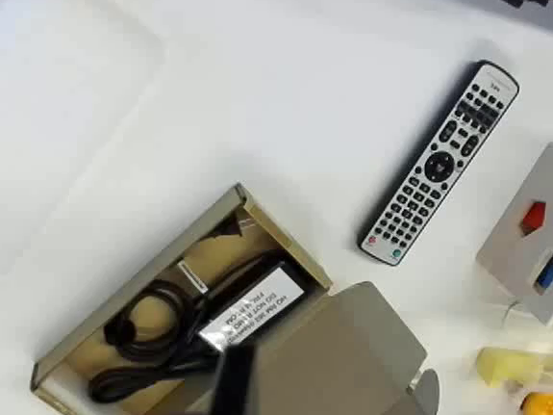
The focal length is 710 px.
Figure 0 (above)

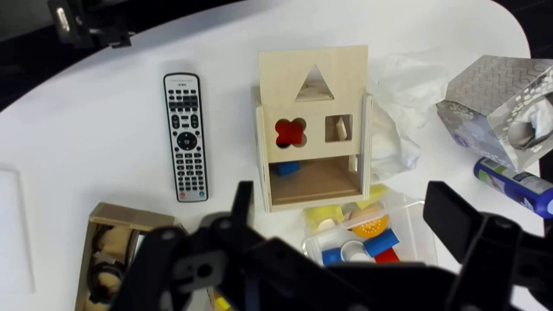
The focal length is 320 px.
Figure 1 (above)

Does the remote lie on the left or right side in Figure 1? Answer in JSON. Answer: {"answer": "left"}
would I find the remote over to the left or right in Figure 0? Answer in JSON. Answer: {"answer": "right"}
